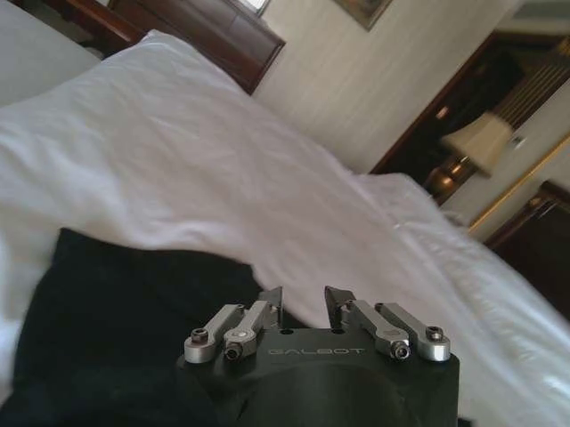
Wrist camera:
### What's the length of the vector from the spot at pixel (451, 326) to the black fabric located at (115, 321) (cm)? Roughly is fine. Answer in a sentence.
A string stretched from the spot at pixel (451, 326) to the black fabric located at (115, 321) would measure 73 centimeters.

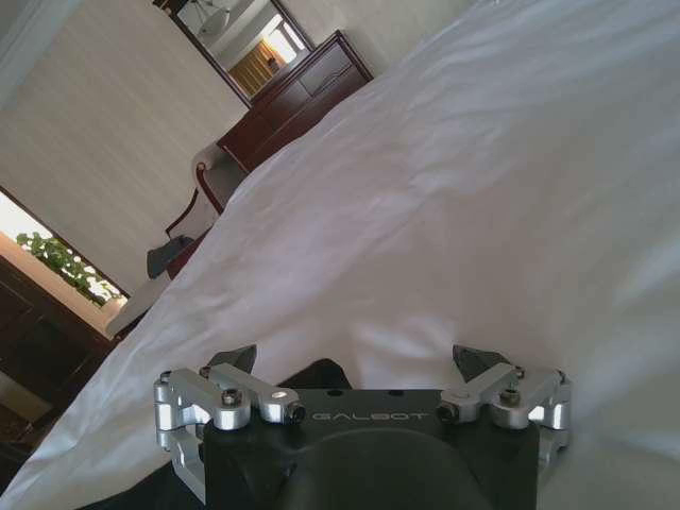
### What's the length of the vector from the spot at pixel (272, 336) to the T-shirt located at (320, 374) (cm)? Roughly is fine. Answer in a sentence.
A string stretched from the spot at pixel (272, 336) to the T-shirt located at (320, 374) would measure 14 centimeters.

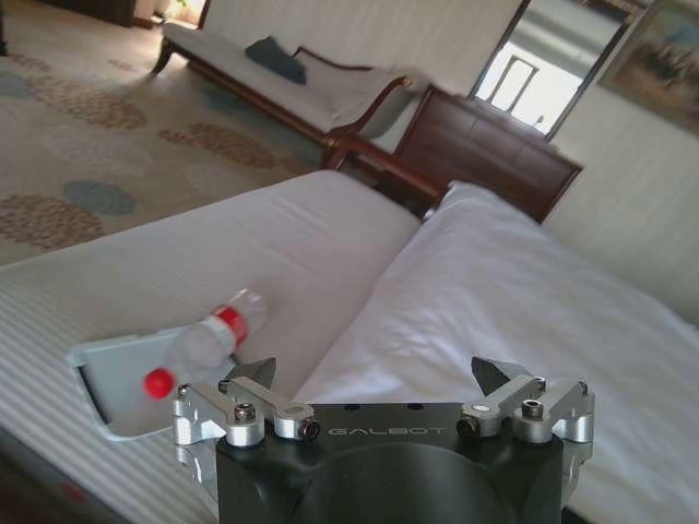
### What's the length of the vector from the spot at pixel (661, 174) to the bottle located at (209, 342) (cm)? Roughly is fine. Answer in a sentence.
A string stretched from the spot at pixel (661, 174) to the bottle located at (209, 342) would measure 355 centimeters.

